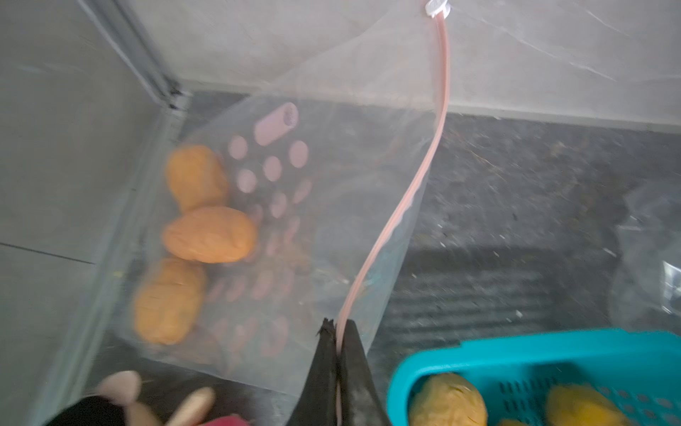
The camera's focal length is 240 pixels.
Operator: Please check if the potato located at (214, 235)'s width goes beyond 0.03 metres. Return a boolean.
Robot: true
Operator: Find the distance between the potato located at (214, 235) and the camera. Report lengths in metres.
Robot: 0.266 metres
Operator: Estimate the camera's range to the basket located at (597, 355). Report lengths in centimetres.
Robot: 18.3 centimetres
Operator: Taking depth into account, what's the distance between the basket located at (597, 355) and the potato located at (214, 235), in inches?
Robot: 14.0 inches
